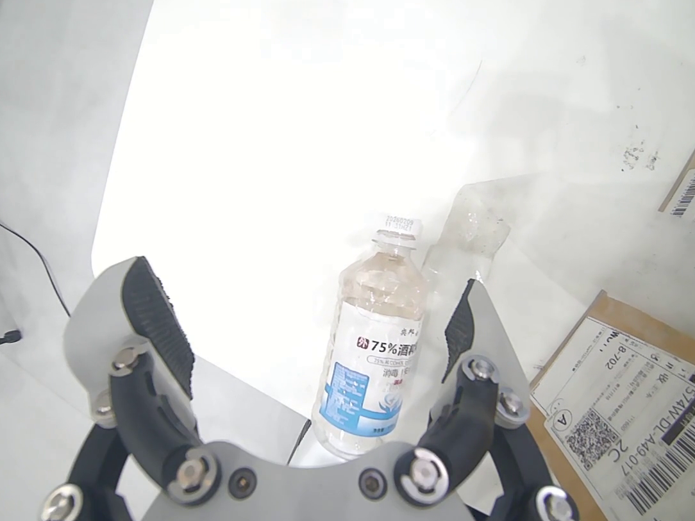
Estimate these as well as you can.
- Determine whether the box at column 631, row 420 is down or up from the bottle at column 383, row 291 in the image.
= down
- With respect to the white-and-blue label, is the box at column 631, row 420 on the right or the left as seen in the photo?
= right
- quick one: does the bottle move right or left to get to the box at column 631, row 420?
= right
